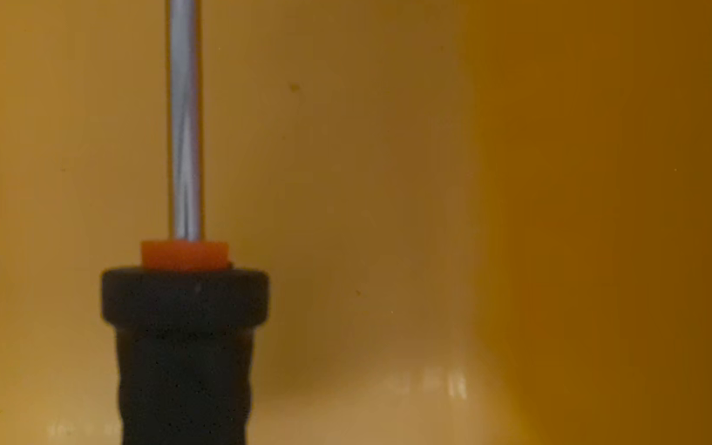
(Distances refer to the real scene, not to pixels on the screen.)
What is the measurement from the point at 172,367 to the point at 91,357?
0.079 m

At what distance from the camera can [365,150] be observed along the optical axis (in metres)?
0.150

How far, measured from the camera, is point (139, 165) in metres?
0.142

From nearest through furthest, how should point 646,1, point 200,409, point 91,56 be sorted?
point 200,409, point 646,1, point 91,56

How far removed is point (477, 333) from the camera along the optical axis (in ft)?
0.511

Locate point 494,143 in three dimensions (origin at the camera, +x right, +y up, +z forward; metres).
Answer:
(0.029, 0.017, 0.149)

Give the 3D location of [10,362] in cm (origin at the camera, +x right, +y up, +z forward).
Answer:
(-9.1, -3.6, 13.9)

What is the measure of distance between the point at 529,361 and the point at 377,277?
0.119 ft

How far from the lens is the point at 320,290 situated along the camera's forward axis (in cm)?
15.2

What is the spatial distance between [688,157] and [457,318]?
6.9 centimetres

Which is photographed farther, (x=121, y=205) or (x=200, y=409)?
(x=121, y=205)

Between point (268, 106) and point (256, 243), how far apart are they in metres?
0.032

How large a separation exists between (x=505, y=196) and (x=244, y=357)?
8.4 cm

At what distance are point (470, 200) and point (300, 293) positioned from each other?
0.046 metres

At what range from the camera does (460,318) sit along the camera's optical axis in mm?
156

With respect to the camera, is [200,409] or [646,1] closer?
[200,409]

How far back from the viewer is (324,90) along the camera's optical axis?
0.486 feet

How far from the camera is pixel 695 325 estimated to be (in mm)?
100

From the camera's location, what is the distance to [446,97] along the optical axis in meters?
0.151

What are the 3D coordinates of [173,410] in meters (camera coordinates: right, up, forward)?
(-0.025, -0.025, 0.078)

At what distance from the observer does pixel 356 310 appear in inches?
6.02

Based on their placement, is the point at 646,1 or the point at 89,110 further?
the point at 89,110

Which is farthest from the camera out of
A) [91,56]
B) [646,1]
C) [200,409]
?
[91,56]
